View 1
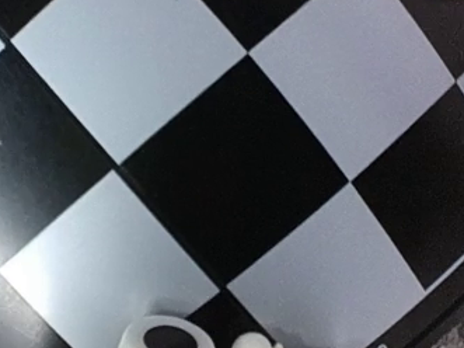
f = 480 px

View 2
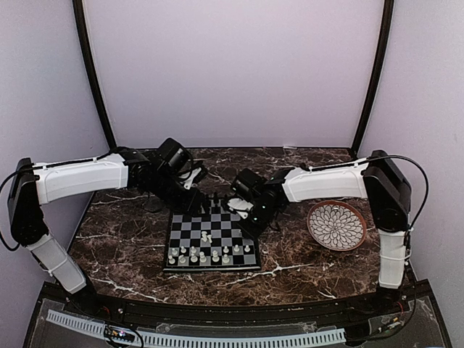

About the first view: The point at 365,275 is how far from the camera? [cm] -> The depth is 9.6 cm.
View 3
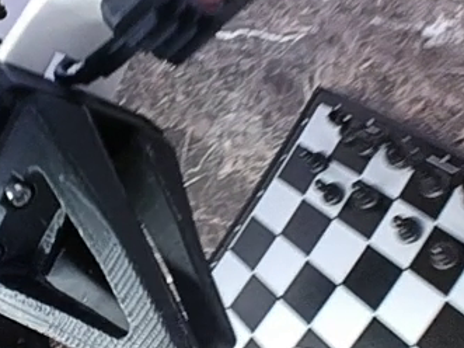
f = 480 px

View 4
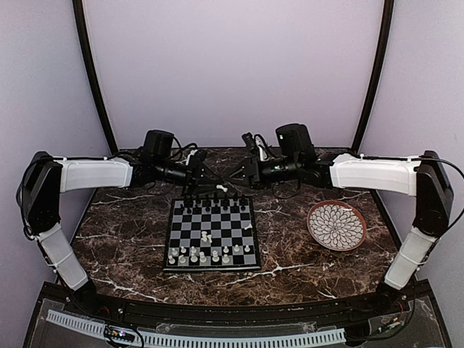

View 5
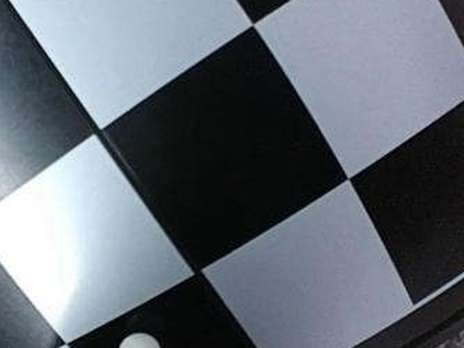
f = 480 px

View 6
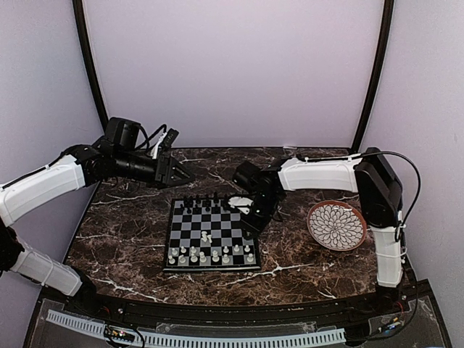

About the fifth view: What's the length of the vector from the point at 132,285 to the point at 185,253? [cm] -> I get 1.2 cm.
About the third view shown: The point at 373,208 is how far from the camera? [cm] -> Roughly 29.7 cm from the viewpoint.
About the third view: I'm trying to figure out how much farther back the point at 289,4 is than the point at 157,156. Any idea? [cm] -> Depth difference is 28.9 cm.
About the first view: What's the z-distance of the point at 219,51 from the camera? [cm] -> 8.6 cm, roughly.
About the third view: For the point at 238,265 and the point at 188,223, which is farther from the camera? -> It would be the point at 238,265.
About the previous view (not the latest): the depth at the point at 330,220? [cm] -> Somewhere near 8.7 cm.
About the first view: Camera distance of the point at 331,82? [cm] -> That's 9.0 cm.
